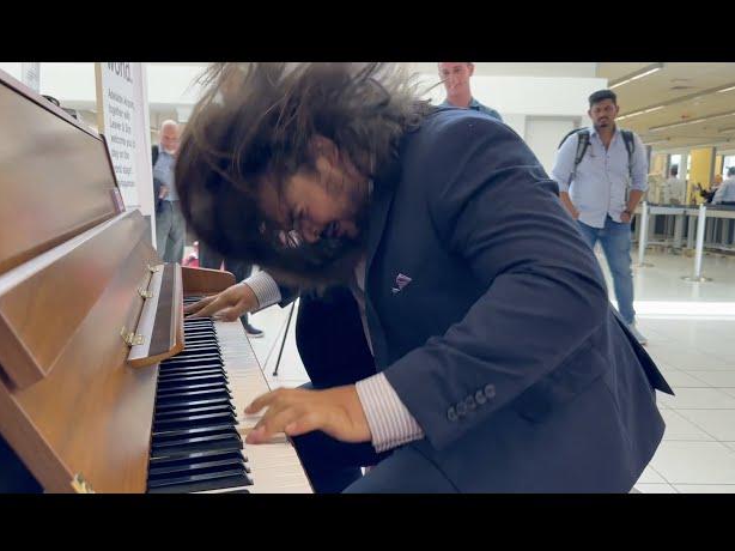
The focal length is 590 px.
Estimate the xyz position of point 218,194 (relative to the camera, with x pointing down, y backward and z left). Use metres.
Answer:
(-0.15, -1.07, 0.27)

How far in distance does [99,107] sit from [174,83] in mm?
5717

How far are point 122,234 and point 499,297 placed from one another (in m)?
0.91

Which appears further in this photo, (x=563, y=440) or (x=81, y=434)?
(x=563, y=440)

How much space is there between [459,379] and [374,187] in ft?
1.29

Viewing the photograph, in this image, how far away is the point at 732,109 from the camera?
53.6 feet

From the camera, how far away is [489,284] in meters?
0.96

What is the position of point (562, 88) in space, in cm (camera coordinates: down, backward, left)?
(-249, -781, -258)

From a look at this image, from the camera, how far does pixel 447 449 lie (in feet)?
3.02

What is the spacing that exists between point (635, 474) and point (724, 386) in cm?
322

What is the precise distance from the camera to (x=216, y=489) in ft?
2.45

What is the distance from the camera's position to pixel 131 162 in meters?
3.01

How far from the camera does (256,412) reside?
0.95m

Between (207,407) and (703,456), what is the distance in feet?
8.53

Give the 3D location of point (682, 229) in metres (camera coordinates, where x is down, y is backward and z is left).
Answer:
(-0.91, -11.60, -6.21)

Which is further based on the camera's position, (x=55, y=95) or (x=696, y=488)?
(x=55, y=95)

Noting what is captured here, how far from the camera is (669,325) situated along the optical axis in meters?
5.30

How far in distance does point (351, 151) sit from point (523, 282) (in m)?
0.38

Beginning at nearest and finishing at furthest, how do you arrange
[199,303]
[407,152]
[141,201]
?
[407,152] < [199,303] < [141,201]

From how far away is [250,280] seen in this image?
172 cm

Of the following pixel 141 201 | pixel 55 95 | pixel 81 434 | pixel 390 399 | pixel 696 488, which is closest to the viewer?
pixel 81 434

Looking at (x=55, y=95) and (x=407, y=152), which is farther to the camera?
(x=55, y=95)

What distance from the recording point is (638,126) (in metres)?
21.0
